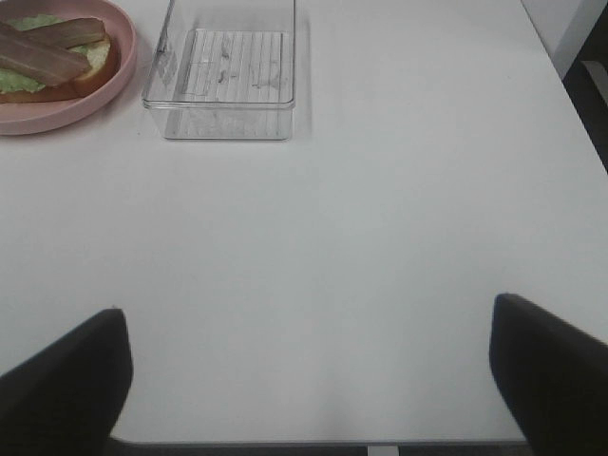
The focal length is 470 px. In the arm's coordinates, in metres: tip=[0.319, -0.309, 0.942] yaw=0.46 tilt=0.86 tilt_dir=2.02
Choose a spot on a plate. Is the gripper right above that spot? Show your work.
Plate: at (20, 118)
Going straight down, the gripper lands at: (291, 418)
Error right in the picture ≈ -0.255 m
Error up in the picture ≈ 0.266 m
Picture right, in the arm's axes = (cos(yaw), sin(yaw)) = (cos(0.46), sin(0.46)) = (0.896, 0.444)
Picture up, in the arm's axes = (-sin(yaw), cos(yaw)) = (-0.444, 0.896)
Move = error right · picture right + error up · picture up = -0.255 · (0.896, 0.444) + 0.266 · (-0.444, 0.896) = (-0.347, 0.125) m
New position = tip + move = (0.319, -0.309) + (-0.347, 0.125) = (-0.028, -0.184) m
Distance to move = √((-0.347)² + 0.125²) = 0.369 m
Lined up (within 0.02 m)? 0.369 ≥ 0.02, so no
